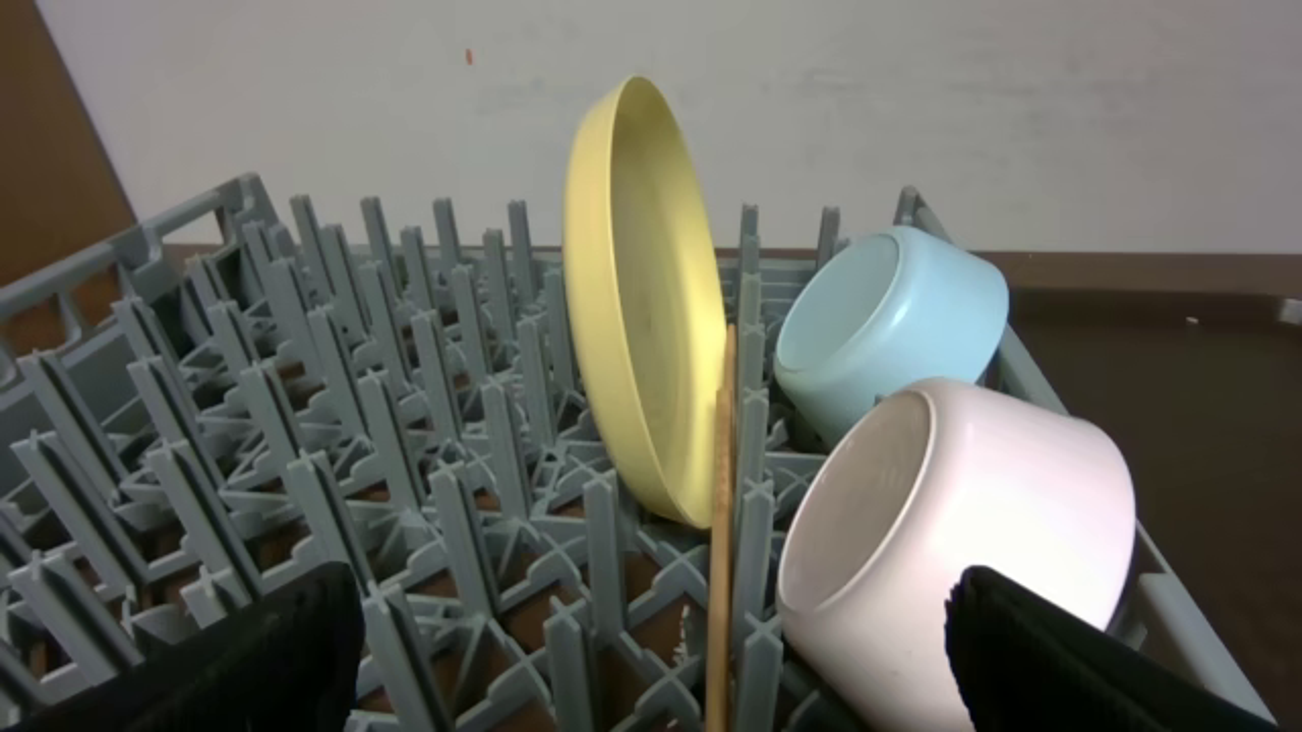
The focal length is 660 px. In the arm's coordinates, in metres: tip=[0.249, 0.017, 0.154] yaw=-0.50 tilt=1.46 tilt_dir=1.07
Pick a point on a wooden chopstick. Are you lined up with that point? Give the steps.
Wooden chopstick: pixel (721, 448)
Where the gripper would land if lowered straight down: below the image
Gap right in the image ~ 0.029 m
Gap up in the image ~ 0.166 m
Image right, in the arm's axes = (cos(yaw), sin(yaw)) = (cos(-0.50), sin(-0.50)) = (0.878, -0.479)
Image up, in the arm's axes = (-sin(yaw), cos(yaw)) = (0.479, 0.878)
Move = gap right * image right + gap up * image up = 0.029 * (0.878, -0.479) + 0.166 * (0.479, 0.878) = (0.105, 0.132) m
New position = tip + move = (0.249, 0.017) + (0.105, 0.132) = (0.354, 0.149) m
Distance to move = sqrt(0.105**2 + 0.132**2) = 0.169 m
Lined up (within 0.02 m)? 0.169 >= 0.02, so no
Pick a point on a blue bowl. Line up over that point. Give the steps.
Blue bowl: pixel (898, 318)
Where the gripper would land if lowered straight down: below the image
Gap right in the image ~ 0.101 m
Gap up in the image ~ 0.183 m
Image right, in the arm's axes = (cos(yaw), sin(yaw)) = (cos(-0.50), sin(-0.50)) = (0.878, -0.479)
Image up, in the arm's axes = (-sin(yaw), cos(yaw)) = (0.479, 0.878)
Move = gap right * image right + gap up * image up = 0.101 * (0.878, -0.479) + 0.183 * (0.479, 0.878) = (0.176, 0.112) m
New position = tip + move = (0.249, 0.017) + (0.176, 0.112) = (0.425, 0.129) m
Distance to move = sqrt(0.176**2 + 0.112**2) = 0.209 m
Lined up already (within 0.02 m)? 0.209 >= 0.02, so no
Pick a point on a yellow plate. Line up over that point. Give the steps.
Yellow plate: pixel (643, 295)
Where the gripper would land if lowered straight down: below the image
Gap right in the image ~ -0.006 m
Gap up in the image ~ 0.219 m
Image right, in the arm's axes = (cos(yaw), sin(yaw)) = (cos(-0.50), sin(-0.50)) = (0.878, -0.479)
Image up, in the arm's axes = (-sin(yaw), cos(yaw)) = (0.479, 0.878)
Move = gap right * image right + gap up * image up = -0.006 * (0.878, -0.479) + 0.219 * (0.479, 0.878) = (0.100, 0.195) m
New position = tip + move = (0.249, 0.017) + (0.100, 0.195) = (0.349, 0.212) m
Distance to move = sqrt(0.100**2 + 0.195**2) = 0.219 m
Lined up already (within 0.02 m)? 0.219 >= 0.02, so no
